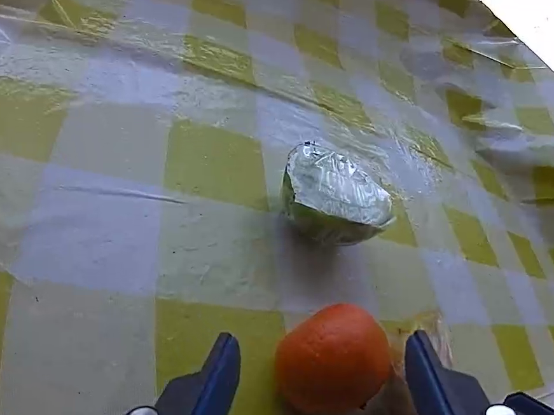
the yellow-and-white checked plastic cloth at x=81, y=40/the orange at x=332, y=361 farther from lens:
yellow-and-white checked plastic cloth
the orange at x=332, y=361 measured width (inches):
1.7
